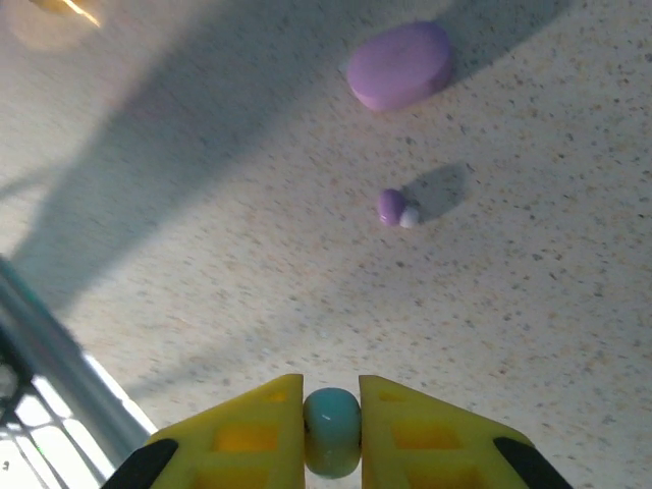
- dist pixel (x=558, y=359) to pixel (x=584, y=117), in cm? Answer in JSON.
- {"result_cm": 12.4}
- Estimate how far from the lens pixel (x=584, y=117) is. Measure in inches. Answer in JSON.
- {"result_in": 8.1}
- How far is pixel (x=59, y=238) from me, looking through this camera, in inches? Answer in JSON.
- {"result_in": 13.6}
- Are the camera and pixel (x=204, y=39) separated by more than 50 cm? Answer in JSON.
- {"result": false}
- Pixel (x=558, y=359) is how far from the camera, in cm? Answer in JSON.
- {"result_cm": 19.3}
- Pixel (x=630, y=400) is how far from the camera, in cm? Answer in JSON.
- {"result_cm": 18.0}
